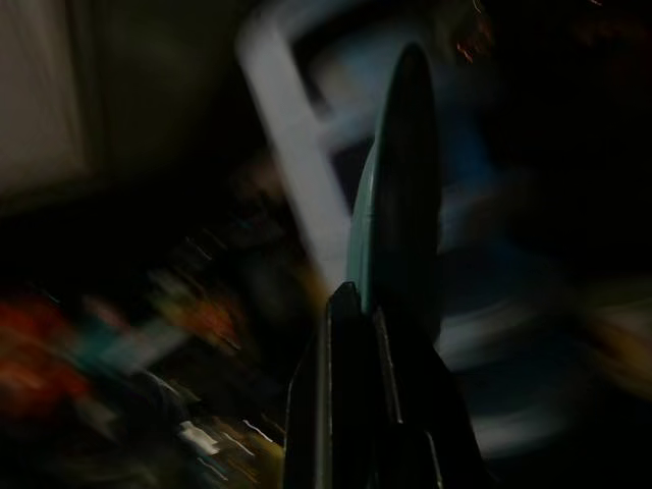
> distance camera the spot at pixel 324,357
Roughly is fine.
Approximately 8 cm.
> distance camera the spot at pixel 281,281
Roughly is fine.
Approximately 81 cm.
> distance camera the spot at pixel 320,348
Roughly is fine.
Approximately 8 cm.
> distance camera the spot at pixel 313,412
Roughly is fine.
Approximately 7 cm.
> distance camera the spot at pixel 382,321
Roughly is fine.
Approximately 9 cm.
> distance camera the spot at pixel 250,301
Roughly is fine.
Approximately 81 cm.
